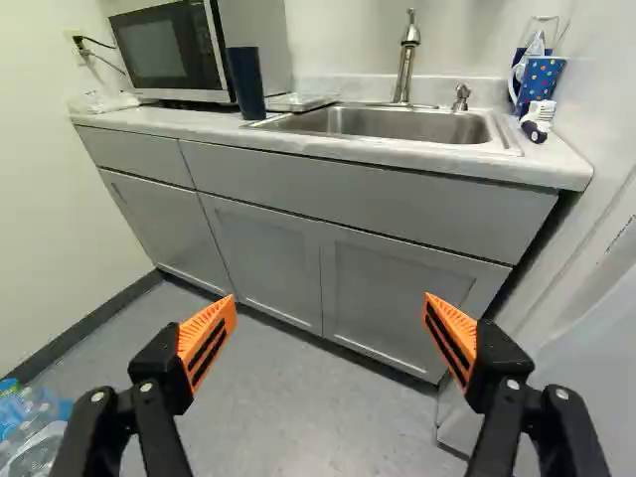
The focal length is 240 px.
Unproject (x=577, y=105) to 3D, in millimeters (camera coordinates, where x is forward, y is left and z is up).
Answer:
(420, -471, 274)

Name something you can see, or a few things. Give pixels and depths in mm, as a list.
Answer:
- tall dark blue tumbler (246, 83): 594 mm
- bench (179, 117): 704 mm
- gray cupboards (268, 257): 729 mm
- sink (406, 123): 763 mm
- blue dotted cup (543, 79): 557 mm
- tap (404, 60): 687 mm

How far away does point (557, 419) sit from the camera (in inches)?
3.51

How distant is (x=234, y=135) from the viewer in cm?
55.8

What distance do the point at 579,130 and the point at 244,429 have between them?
3.519 ft

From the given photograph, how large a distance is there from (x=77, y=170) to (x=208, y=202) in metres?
0.621

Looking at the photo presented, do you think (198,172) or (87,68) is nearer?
(198,172)

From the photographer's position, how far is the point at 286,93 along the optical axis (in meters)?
0.952

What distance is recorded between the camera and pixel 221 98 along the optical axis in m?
0.715

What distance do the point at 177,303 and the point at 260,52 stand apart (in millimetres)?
1076

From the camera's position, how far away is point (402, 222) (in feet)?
1.603

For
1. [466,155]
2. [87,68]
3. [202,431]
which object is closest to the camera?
[466,155]

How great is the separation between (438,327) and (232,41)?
2.898 ft

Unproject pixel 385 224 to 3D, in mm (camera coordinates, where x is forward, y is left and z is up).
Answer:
(508, -123, 57)

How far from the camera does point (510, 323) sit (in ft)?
1.512

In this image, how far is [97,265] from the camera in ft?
3.280

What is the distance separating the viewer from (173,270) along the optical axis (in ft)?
3.638

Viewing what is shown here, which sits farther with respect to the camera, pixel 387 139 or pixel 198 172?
pixel 198 172
